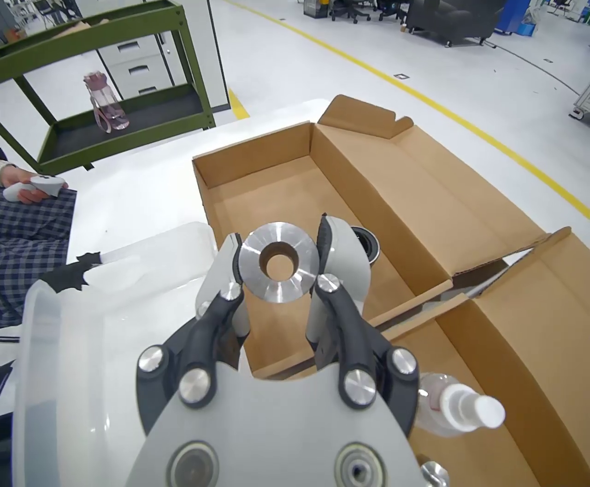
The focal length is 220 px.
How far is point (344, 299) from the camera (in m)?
0.081
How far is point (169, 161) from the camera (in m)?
0.457
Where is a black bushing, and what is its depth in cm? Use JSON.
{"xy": [371, 241], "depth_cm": 23.9}
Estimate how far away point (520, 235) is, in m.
0.319
